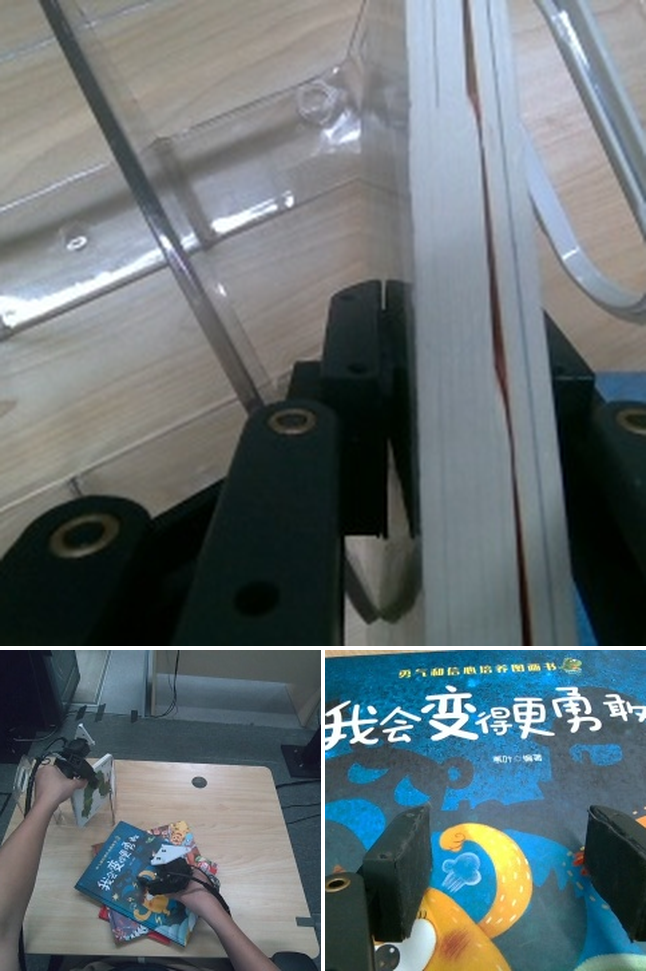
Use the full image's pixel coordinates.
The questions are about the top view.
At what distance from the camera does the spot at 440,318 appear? Its depth is about 2.9 inches.
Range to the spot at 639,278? Close to 9.4 inches.
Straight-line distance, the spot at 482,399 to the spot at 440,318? Roughly 0.5 inches.
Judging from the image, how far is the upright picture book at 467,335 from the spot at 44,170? Just about 7.7 inches.
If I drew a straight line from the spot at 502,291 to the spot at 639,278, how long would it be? That's roughly 7.8 inches.
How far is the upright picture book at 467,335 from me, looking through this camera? It's about 2.9 inches away.
